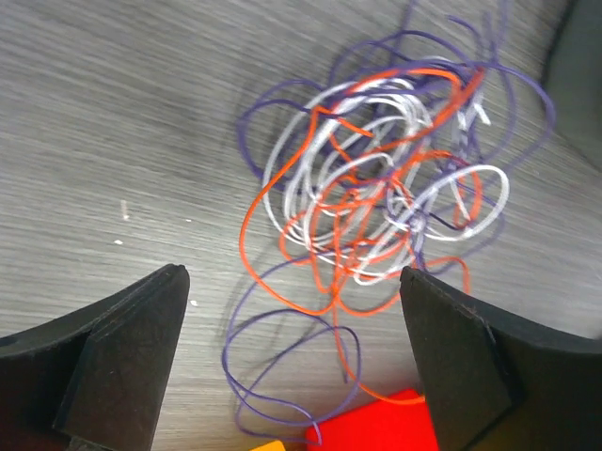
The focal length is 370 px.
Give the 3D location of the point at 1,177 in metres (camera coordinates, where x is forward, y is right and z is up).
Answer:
(0.164, -0.135, 0.023)

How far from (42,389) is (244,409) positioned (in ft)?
0.727

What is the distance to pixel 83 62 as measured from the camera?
161 mm

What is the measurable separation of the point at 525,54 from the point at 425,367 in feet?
0.759

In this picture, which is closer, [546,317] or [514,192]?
[514,192]

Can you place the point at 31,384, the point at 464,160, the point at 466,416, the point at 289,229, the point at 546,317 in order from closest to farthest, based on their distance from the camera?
the point at 31,384 < the point at 466,416 < the point at 289,229 < the point at 464,160 < the point at 546,317

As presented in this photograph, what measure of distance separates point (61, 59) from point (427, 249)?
0.245 meters

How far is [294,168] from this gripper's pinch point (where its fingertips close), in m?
0.082

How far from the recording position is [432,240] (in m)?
0.272

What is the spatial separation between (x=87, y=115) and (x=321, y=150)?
0.119 m

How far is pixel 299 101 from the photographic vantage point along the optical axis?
0.659 ft

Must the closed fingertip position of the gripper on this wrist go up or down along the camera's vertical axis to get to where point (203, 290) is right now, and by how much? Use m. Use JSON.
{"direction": "down", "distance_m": 0.019}

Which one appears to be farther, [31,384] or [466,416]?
[466,416]

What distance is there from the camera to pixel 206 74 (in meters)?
0.180

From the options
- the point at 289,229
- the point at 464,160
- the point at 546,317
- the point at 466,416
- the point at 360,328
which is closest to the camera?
the point at 466,416

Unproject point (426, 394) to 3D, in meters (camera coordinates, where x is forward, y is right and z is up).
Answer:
(0.120, 0.041, -0.055)

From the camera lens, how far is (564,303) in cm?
36.6

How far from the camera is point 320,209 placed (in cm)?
22.8

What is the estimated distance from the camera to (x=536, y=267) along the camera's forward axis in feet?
1.077

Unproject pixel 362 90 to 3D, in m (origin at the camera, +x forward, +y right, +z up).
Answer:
(0.191, 0.031, 0.071)

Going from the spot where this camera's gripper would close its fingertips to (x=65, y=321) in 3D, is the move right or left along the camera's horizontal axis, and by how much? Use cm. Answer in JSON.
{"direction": "left", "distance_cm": 5.3}

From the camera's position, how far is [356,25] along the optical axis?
0.650 feet

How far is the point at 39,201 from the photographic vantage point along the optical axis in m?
0.173

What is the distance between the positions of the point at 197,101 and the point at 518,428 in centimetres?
17.8

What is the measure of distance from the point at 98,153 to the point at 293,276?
130 millimetres

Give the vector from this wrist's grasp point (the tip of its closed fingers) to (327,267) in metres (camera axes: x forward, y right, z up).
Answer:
(0.097, 0.021, -0.008)

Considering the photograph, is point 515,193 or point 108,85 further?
point 515,193
